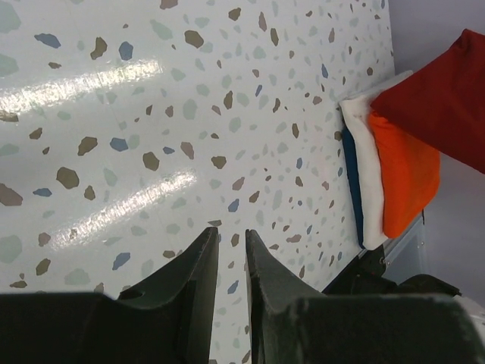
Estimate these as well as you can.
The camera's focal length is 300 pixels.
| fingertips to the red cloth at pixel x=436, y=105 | 37.6 centimeters |
